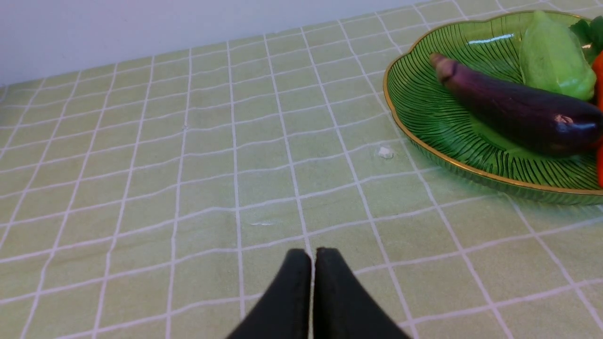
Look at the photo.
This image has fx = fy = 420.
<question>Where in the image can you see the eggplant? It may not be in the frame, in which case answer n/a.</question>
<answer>(563, 118)</answer>
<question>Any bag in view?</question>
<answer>nope</answer>
